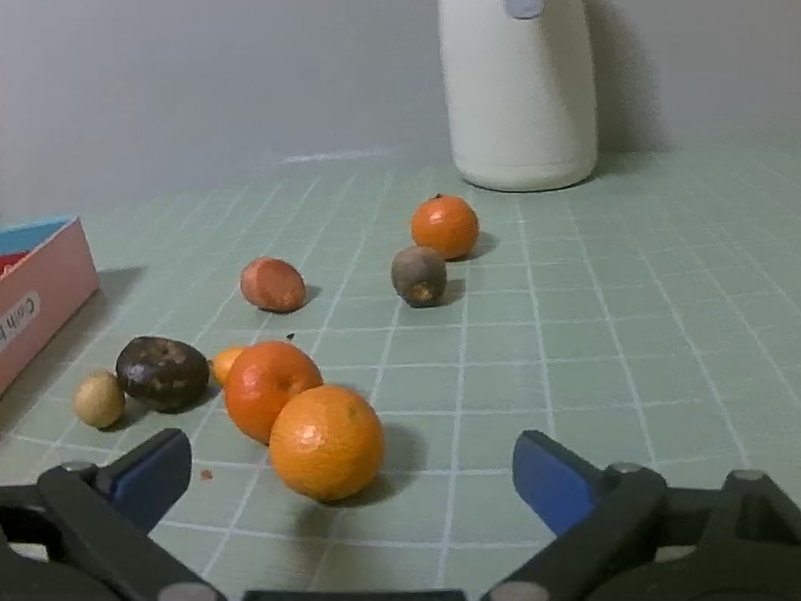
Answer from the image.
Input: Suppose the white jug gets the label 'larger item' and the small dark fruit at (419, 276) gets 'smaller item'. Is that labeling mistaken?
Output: no
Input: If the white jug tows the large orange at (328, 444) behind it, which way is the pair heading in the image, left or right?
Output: right
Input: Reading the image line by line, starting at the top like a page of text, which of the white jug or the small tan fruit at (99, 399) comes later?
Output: the small tan fruit
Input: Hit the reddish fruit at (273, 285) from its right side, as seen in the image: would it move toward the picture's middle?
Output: no
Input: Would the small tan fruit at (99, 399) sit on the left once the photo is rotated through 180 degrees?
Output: no
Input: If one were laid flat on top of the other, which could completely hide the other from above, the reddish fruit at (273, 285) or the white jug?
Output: the white jug
